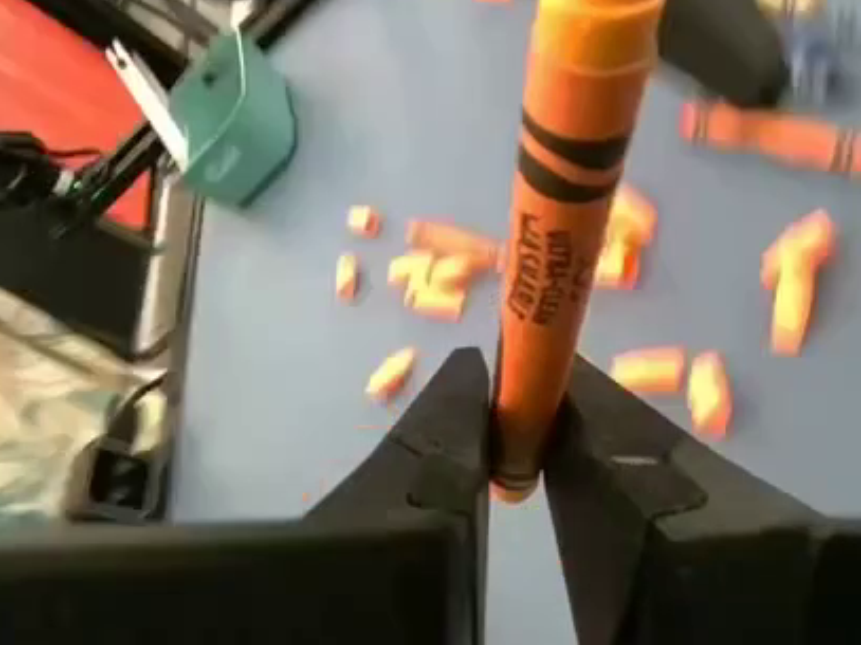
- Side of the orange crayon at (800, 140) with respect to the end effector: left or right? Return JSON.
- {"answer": "right"}
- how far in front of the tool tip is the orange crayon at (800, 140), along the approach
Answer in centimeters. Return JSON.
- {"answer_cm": 16.5}
